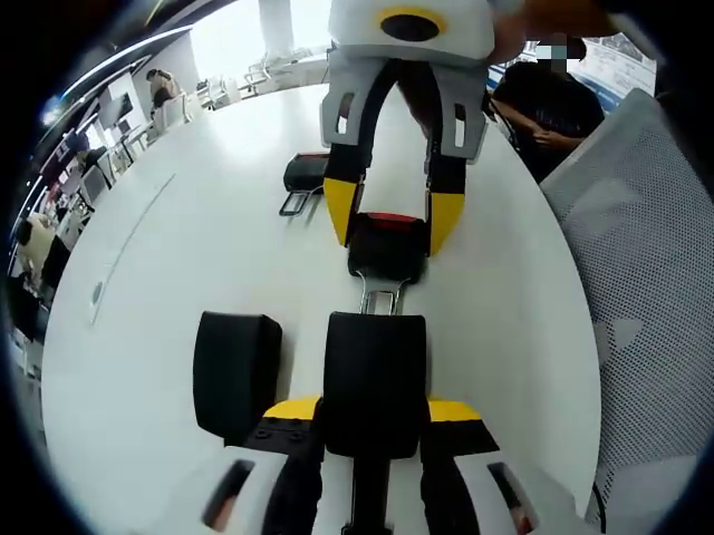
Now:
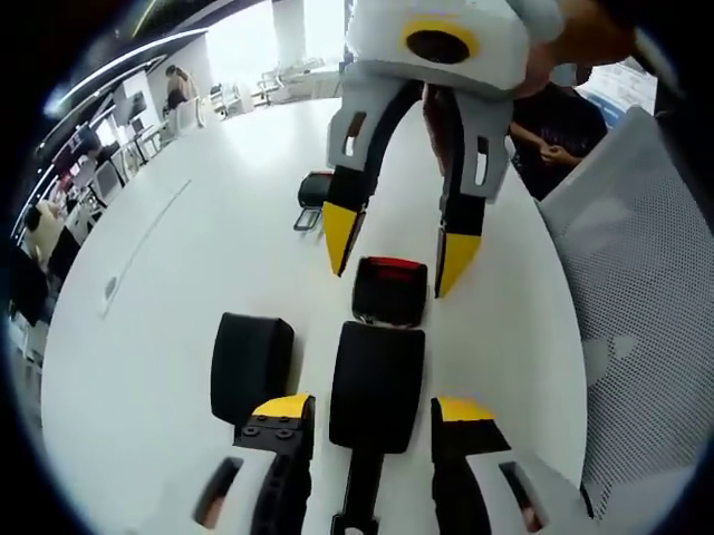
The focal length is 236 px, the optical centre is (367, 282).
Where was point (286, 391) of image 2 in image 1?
[276, 396]
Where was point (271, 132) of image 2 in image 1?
[257, 120]
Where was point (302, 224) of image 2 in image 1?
[289, 209]
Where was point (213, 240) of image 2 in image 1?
[197, 233]
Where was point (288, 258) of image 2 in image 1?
[274, 246]
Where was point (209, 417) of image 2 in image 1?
[193, 425]
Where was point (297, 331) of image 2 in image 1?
[285, 327]
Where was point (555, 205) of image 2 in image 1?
[555, 187]
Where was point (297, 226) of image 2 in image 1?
[283, 212]
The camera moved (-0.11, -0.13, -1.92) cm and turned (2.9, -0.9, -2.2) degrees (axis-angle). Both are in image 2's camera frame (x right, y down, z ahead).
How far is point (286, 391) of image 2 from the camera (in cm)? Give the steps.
Same point in image 1: (276, 396)
Lens distortion: too large to triangulate
Depth by eye: about 14.0 cm
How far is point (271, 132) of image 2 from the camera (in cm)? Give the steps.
Same point in image 1: (257, 120)
Lens distortion: too large to triangulate
Depth by eye: about 39.8 cm
